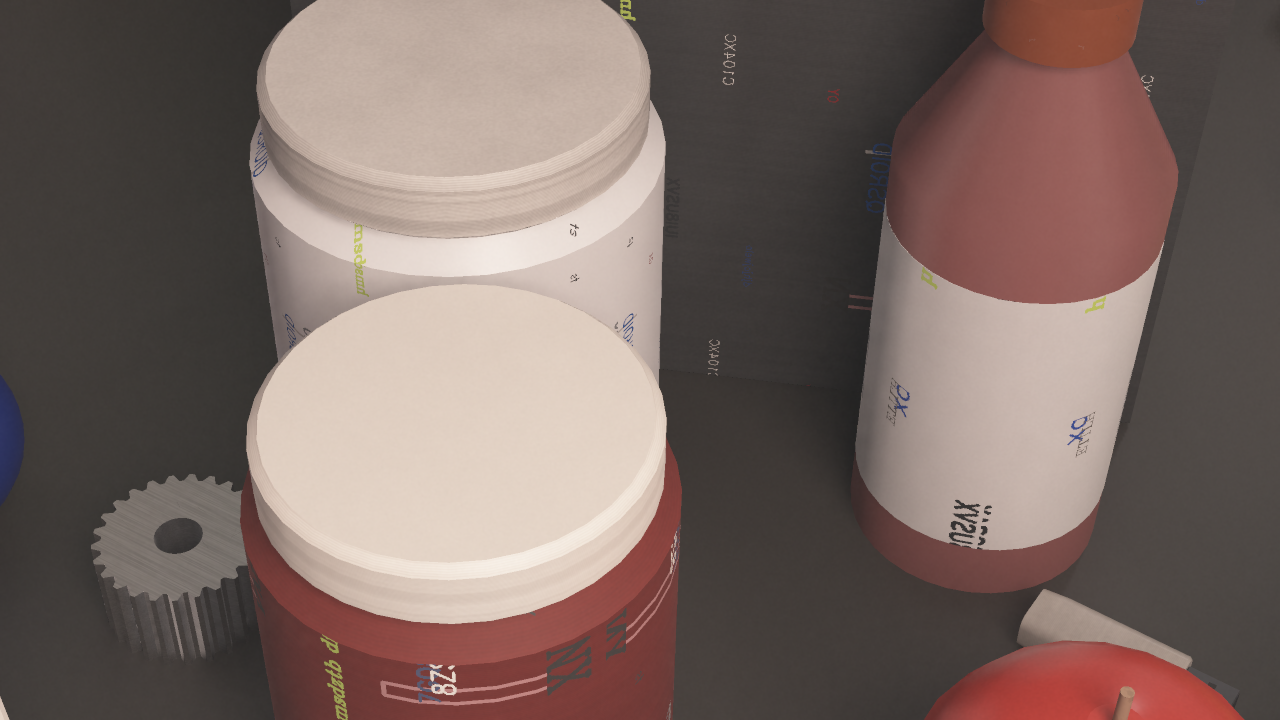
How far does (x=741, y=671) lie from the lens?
1.478ft

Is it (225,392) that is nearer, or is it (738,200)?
(738,200)

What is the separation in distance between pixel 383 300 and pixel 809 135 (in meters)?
0.131

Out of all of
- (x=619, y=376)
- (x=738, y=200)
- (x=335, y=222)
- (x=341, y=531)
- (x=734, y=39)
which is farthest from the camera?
(x=738, y=200)

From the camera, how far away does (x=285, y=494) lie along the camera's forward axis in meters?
0.339

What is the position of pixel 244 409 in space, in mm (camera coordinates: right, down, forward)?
(-100, 13, 510)

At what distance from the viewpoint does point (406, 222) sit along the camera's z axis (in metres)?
0.385

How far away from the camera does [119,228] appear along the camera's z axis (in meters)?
0.562

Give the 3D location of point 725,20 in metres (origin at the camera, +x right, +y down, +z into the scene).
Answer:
(0.019, -0.075, 0.447)

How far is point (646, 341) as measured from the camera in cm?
43.7

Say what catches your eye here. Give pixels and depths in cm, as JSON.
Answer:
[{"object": "jar", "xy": [463, 515], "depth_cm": 33.6}, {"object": "gear", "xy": [176, 570], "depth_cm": 44.1}]

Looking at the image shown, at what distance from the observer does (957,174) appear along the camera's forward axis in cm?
40.2

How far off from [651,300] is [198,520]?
11.4 cm

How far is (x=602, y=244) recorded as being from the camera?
15.76 inches

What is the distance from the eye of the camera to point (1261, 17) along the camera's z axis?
0.649 meters

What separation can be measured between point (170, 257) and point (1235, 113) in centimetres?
31.7

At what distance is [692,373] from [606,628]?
18.1 centimetres

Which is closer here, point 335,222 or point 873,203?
point 335,222
